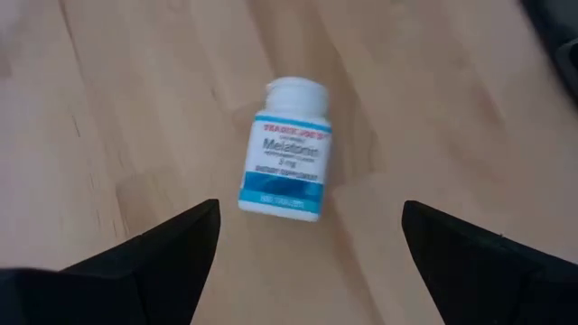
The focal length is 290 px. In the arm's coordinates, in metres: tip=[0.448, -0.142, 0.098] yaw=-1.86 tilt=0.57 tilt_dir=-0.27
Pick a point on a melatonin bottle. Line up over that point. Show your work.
Melatonin bottle: pixel (283, 148)
Where the gripper would land: (307, 223)
Offset right in the picture: about -0.016 m
Offset up in the picture: about 0.040 m
Picture right, in the arm's axes = (cos(yaw), sin(yaw)) = (cos(-1.86), sin(-1.86)) = (-0.285, -0.958)
Picture up, in the arm's axes = (-sin(yaw), cos(yaw)) = (0.958, -0.285)
Move = offset right * picture right + offset up * picture up = -0.016 * (-0.285, -0.958) + 0.040 * (0.958, -0.285) = (0.043, 0.004) m
Goal = tip + move = (0.448, -0.142) + (0.043, 0.004) = (0.491, -0.138) m
Length of the move = sqrt(0.043^2 + 0.004^2) = 0.043 m
Already lined up (within 0.02 m)? 0.043 >= 0.02, so no
